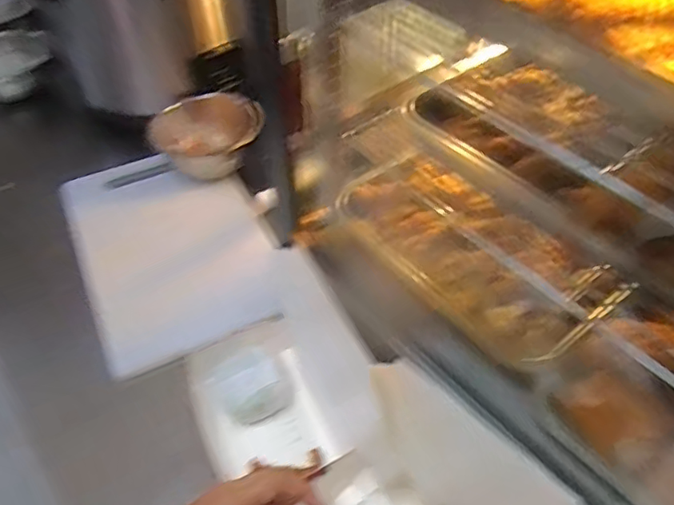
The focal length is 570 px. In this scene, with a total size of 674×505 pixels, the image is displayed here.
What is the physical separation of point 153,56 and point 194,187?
1.396 ft

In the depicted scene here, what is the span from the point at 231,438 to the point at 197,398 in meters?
0.06

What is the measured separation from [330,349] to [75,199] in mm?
552

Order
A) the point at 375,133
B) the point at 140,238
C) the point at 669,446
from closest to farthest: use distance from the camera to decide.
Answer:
1. the point at 669,446
2. the point at 375,133
3. the point at 140,238

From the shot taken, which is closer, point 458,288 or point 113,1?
point 458,288

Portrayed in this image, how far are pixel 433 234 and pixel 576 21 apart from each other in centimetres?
26.7

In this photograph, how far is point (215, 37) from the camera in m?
1.02

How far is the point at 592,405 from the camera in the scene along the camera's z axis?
48.1 centimetres

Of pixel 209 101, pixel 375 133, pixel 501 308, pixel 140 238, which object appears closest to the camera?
pixel 501 308

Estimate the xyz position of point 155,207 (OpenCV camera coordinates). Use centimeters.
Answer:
(-32.1, -8.0, 100.1)

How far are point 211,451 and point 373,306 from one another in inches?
9.65

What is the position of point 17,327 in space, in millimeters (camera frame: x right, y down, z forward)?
(-982, 229, 1746)

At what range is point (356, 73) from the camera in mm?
551

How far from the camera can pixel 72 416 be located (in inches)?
68.68

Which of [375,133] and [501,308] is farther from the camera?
[375,133]

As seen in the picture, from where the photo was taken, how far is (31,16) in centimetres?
113.1

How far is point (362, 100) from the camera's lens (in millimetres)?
580

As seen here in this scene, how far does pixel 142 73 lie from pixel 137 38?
0.14 metres

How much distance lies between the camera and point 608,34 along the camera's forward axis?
0.38 meters

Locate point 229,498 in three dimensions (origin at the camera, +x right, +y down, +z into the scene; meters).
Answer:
(-0.076, 0.171, 0.402)

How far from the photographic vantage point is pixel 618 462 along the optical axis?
1.532ft

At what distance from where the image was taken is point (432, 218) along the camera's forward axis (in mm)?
620

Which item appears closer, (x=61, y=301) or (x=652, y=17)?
(x=652, y=17)
